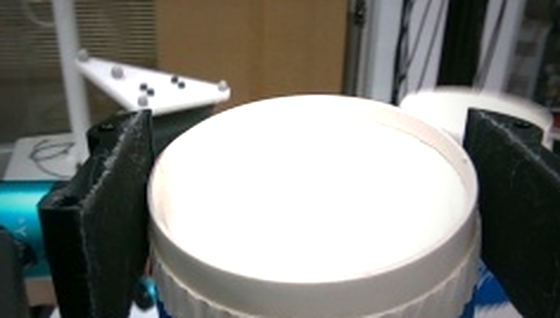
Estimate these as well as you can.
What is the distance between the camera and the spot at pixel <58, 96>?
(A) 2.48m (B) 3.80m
A
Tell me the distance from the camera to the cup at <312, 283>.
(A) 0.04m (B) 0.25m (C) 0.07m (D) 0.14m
C
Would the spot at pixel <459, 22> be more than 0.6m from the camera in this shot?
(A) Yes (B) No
A
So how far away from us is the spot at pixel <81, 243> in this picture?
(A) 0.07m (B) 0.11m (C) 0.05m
A
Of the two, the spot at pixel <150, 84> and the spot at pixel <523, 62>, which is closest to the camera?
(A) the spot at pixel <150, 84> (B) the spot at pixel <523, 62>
A
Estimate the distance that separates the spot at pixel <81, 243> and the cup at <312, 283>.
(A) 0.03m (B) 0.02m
A
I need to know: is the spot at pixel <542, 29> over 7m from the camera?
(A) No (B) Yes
A
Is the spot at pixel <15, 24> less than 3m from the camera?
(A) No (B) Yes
B
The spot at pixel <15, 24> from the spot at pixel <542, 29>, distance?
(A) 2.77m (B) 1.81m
A
